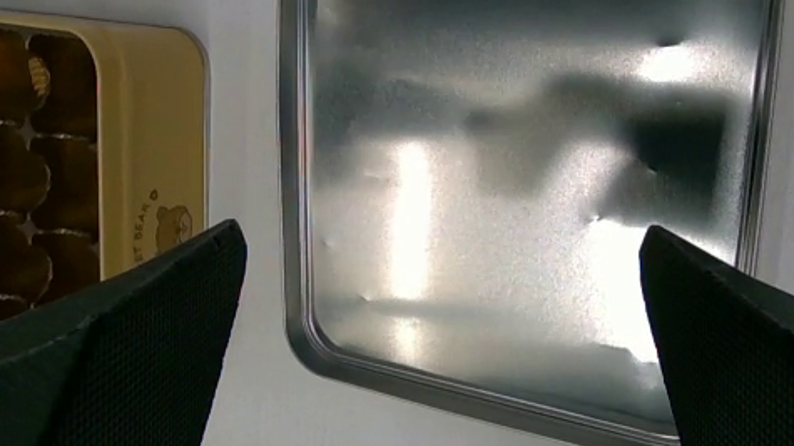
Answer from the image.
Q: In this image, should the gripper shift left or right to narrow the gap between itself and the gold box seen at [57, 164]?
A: left
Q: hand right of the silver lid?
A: No
